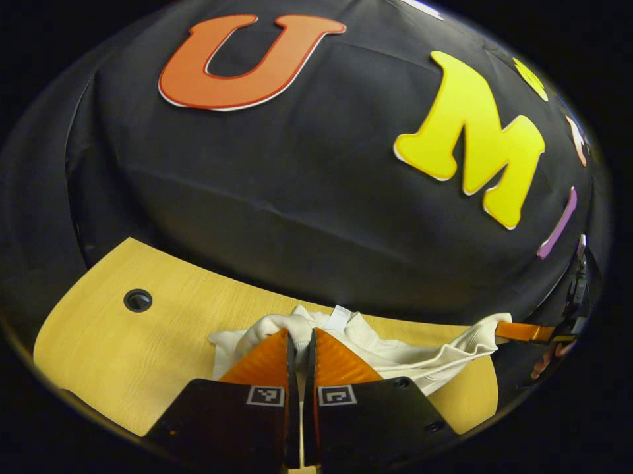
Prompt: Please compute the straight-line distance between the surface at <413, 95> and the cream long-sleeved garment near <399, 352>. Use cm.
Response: 49.9 cm

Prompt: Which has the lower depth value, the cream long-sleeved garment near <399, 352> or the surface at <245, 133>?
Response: the surface at <245, 133>

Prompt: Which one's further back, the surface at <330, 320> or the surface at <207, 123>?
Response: the surface at <330, 320>

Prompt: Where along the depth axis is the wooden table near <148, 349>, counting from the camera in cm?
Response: 18.3 cm

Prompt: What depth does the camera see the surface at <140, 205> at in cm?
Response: 30.6 cm

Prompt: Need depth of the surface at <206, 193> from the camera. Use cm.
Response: 29.8 cm

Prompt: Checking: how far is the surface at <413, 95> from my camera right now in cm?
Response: 21.3 cm

